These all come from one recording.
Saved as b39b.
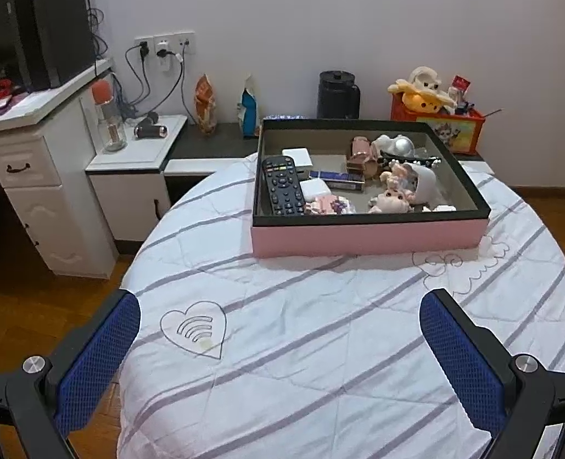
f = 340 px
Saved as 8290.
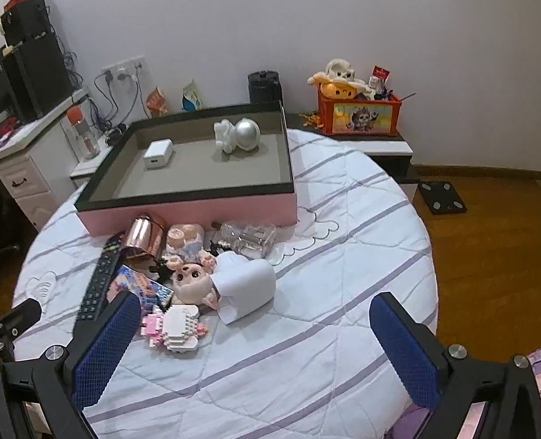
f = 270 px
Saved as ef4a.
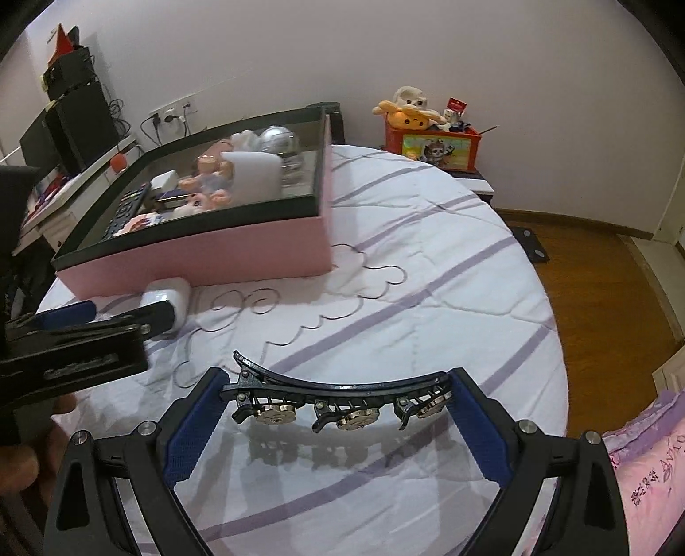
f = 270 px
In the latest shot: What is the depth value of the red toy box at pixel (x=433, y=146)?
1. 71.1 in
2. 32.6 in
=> 2. 32.6 in
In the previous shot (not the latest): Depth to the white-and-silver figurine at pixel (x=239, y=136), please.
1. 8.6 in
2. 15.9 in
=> 2. 15.9 in
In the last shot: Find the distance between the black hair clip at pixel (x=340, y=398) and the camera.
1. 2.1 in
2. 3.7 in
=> 2. 3.7 in
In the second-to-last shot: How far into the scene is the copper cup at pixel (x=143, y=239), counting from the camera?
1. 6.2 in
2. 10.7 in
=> 2. 10.7 in
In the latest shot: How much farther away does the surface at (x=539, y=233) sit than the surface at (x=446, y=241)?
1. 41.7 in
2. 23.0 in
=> 1. 41.7 in
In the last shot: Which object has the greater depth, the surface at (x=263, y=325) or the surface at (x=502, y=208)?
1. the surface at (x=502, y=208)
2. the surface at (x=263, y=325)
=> 1. the surface at (x=502, y=208)
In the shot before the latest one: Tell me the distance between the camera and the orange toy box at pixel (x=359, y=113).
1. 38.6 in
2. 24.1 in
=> 1. 38.6 in
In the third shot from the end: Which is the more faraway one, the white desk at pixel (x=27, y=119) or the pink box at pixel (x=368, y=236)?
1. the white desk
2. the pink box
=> 1. the white desk
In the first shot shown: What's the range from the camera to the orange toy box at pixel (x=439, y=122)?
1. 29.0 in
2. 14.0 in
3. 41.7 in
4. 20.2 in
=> 3. 41.7 in
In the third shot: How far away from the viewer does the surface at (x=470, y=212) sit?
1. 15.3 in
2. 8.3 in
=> 2. 8.3 in
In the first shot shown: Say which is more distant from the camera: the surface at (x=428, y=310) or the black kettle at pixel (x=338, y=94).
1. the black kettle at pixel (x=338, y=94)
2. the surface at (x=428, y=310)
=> 1. the black kettle at pixel (x=338, y=94)
